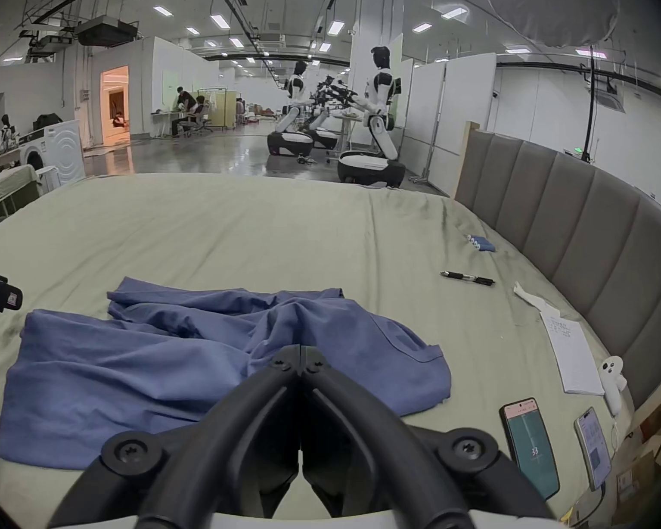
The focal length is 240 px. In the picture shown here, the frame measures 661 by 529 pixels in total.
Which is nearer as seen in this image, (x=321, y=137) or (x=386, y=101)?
(x=386, y=101)

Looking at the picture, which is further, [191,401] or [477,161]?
[477,161]

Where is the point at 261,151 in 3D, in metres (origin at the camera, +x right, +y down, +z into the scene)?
(-1.178, -1.979, 3.880)

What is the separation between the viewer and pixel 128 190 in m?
0.655

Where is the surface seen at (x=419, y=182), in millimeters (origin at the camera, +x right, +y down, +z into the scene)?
(1299, -1145, 3250)

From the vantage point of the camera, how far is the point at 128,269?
34.3cm

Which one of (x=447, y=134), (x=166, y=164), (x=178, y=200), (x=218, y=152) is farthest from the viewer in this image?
(x=218, y=152)

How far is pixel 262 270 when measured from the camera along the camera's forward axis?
0.418 metres

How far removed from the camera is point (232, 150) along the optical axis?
12.691ft

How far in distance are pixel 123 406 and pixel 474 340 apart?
484 mm

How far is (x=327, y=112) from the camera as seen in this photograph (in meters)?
4.280

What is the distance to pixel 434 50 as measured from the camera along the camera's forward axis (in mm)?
6109

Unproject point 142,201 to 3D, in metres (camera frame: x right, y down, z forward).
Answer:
(-0.581, -0.191, 0.592)

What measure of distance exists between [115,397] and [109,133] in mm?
8686

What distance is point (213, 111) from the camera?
574.9cm

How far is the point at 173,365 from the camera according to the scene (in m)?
0.193

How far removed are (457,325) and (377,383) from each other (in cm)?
20.7

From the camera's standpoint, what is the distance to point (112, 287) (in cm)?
29.6

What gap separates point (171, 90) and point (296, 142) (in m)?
5.494

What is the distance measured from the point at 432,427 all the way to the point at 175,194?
2.812 feet

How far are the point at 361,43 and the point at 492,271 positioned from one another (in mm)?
6277

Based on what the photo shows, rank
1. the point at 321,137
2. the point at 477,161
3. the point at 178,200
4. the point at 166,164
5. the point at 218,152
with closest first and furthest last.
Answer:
the point at 178,200
the point at 477,161
the point at 166,164
the point at 218,152
the point at 321,137

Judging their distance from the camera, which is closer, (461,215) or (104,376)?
(104,376)
